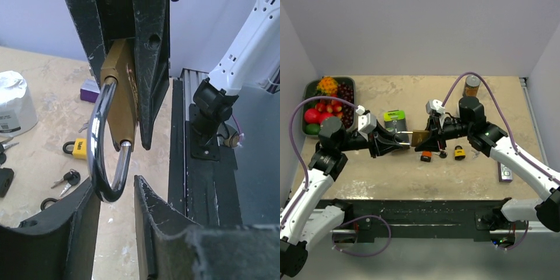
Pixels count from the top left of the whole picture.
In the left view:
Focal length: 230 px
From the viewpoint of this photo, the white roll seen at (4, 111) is 46 cm away.
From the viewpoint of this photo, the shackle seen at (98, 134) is 10 cm away.
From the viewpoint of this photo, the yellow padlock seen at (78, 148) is 50 cm away.
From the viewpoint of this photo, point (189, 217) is 46 cm away.
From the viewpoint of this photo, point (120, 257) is 39 cm away.
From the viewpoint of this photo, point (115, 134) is 16 cm away.
